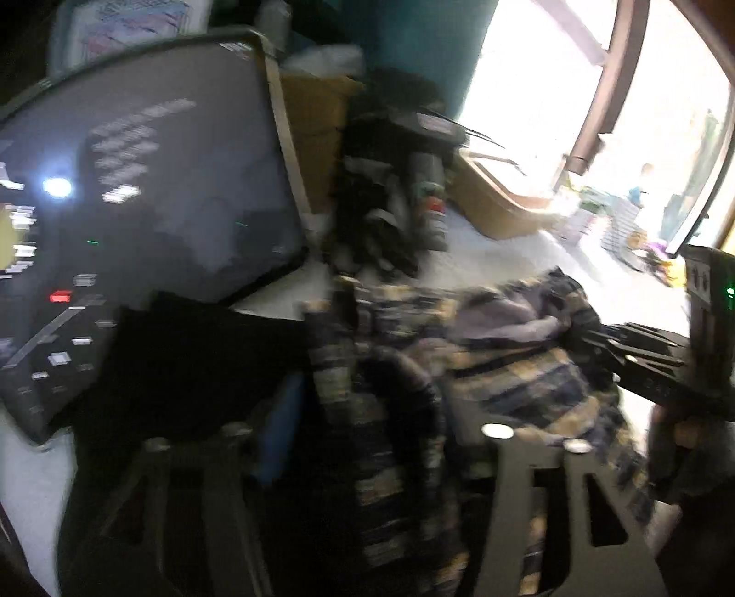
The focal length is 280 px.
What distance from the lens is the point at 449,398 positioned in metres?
0.082

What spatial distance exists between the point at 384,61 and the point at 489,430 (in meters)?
0.361

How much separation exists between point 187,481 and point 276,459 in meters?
0.029

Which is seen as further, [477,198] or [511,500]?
[477,198]

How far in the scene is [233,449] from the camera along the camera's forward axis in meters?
0.060

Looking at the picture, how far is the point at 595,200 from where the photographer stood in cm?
28.2

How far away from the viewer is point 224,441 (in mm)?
63

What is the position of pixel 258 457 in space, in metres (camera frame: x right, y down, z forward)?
(-0.028, 0.041, 0.063)

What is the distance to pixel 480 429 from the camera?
68 millimetres

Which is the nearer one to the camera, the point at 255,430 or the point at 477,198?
the point at 255,430

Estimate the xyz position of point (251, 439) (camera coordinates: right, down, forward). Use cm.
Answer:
(-3.0, 3.6, 6.5)

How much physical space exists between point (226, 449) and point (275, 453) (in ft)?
0.054

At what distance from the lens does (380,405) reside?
97 mm

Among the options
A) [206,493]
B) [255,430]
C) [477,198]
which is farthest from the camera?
[477,198]

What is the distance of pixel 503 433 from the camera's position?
65 millimetres

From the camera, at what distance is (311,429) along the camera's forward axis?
0.092 meters

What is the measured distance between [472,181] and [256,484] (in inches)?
13.17
